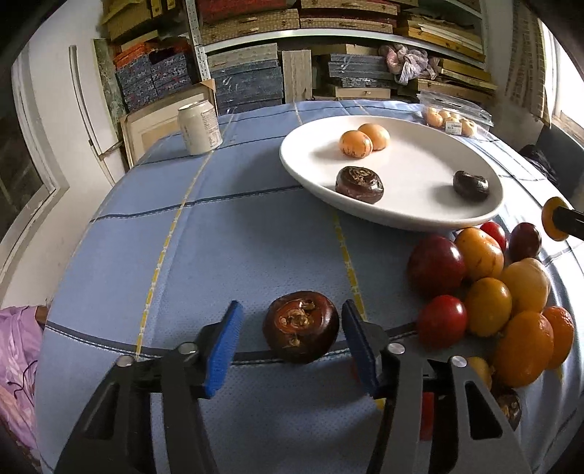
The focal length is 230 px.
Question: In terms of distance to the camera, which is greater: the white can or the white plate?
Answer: the white can

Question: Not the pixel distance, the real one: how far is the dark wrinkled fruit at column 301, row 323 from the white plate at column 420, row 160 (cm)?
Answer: approx. 25.7 cm

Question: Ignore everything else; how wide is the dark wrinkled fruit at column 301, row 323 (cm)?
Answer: approx. 4.0 cm

